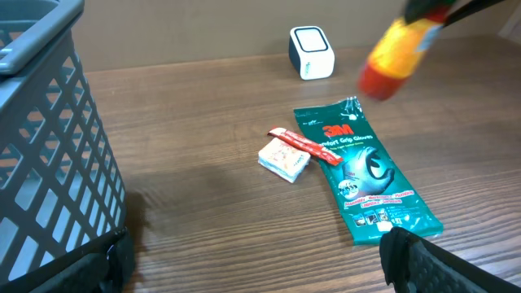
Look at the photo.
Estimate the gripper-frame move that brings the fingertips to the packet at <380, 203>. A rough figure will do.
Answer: Right by 0.18 metres, down by 0.18 metres, forward by 0.24 metres.
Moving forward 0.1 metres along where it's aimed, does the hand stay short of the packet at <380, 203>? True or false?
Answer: True.
